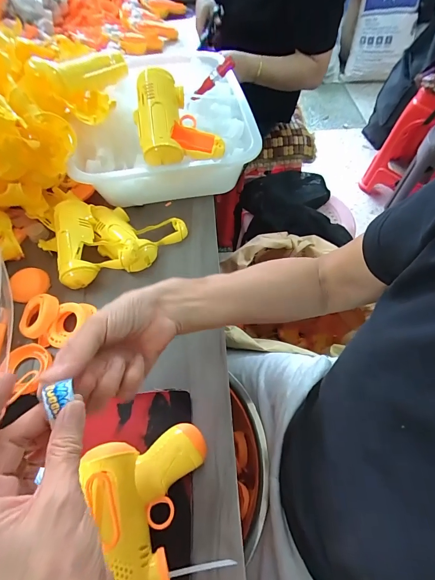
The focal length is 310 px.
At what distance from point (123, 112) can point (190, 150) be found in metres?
0.122

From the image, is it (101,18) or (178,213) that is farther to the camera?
(101,18)

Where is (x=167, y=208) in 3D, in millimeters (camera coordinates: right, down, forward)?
(-86, -139, 523)

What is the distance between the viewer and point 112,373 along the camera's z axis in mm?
242

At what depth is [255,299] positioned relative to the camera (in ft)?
1.065

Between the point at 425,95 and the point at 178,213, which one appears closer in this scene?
the point at 178,213

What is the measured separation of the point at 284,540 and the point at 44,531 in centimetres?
31.0

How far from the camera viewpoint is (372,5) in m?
1.794

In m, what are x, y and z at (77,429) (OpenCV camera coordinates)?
(-0.090, 0.090, 0.198)

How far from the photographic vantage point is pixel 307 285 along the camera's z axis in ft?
1.134

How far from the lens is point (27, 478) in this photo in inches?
8.63

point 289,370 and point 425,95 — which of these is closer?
point 289,370

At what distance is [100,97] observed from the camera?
1.578 feet

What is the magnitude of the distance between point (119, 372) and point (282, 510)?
0.920ft

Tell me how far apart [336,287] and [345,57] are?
7.288 ft

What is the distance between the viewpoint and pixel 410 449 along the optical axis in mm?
188

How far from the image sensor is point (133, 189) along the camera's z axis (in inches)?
18.74

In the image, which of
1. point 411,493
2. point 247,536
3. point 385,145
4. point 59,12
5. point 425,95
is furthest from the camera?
point 385,145

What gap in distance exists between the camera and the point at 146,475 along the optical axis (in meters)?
0.279

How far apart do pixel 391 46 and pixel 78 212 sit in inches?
89.92

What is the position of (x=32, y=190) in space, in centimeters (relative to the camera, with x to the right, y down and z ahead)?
(-30.4, -16.4, 50.4)

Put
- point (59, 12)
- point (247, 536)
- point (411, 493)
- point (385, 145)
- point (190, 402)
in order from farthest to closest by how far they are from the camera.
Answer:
point (385, 145) > point (59, 12) > point (247, 536) > point (190, 402) > point (411, 493)

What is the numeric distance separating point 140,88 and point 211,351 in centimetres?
38.5
